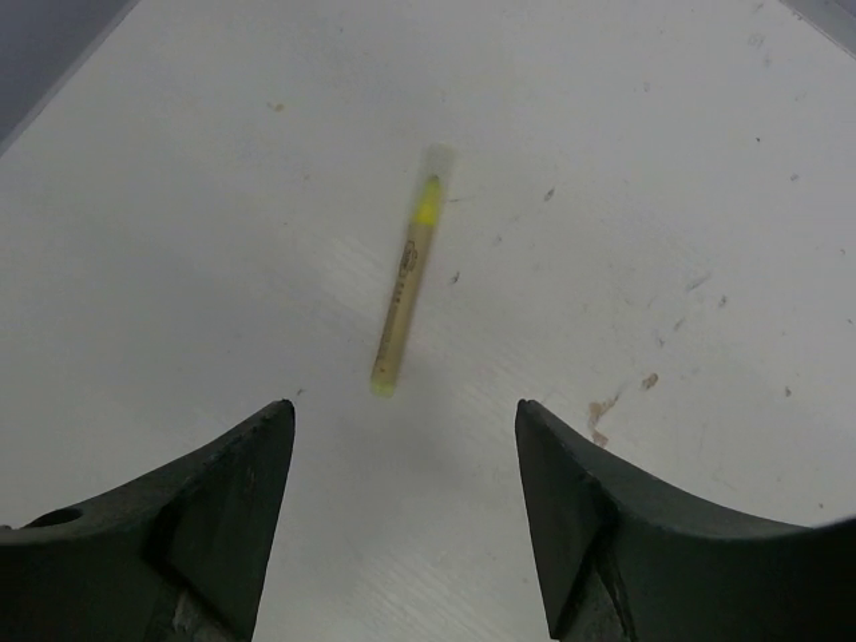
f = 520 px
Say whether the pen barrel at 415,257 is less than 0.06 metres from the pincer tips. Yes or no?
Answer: No
